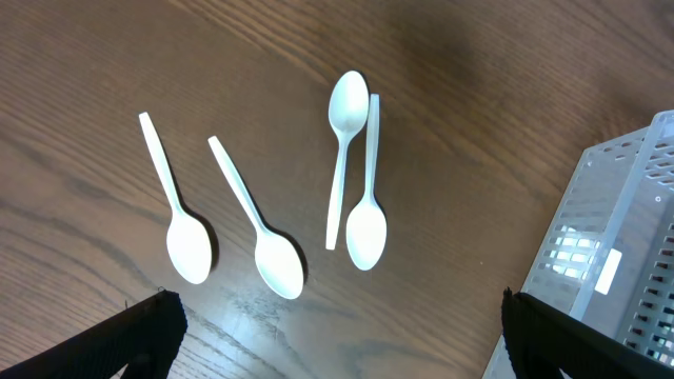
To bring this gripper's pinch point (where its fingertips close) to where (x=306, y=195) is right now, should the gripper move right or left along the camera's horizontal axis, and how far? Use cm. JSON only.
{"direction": "left", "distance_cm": 3.0}

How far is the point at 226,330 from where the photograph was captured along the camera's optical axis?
1.030 ft

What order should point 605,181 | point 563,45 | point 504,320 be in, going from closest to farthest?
point 504,320 → point 605,181 → point 563,45

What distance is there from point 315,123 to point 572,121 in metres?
0.263

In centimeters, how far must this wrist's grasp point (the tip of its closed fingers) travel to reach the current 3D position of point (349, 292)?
23.6

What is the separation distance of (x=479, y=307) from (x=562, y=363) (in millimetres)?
284

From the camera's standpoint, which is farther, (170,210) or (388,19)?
(388,19)

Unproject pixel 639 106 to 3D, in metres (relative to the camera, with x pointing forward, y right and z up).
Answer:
(0.354, 0.314, 0.087)

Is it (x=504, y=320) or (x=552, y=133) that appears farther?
(x=552, y=133)

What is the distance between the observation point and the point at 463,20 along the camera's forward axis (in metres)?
0.350

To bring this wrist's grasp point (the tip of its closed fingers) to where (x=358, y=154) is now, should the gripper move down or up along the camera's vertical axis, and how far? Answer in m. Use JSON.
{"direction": "up", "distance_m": 0.069}

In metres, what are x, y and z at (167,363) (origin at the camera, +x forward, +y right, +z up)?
(0.089, -0.045, -0.045)

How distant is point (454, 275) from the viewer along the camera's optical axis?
1.082 ft

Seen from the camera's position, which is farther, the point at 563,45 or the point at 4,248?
the point at 563,45

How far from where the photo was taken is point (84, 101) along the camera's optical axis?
32.1cm

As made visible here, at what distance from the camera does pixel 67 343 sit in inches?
2.51

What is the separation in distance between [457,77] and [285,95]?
0.568ft

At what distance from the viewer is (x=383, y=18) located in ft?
1.131

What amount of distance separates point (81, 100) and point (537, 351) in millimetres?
397

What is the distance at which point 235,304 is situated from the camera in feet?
1.037

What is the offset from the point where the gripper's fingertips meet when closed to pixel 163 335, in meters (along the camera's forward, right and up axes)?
(-0.009, -0.044, -0.003)

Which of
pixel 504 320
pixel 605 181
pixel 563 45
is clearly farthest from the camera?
pixel 563 45

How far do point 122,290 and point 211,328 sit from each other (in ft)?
0.291

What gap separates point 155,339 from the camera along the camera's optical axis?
0.270ft

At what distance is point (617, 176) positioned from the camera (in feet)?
0.931

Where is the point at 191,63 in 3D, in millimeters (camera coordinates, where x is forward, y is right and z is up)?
(330, -144, 123)

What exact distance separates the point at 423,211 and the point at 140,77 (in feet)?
0.990
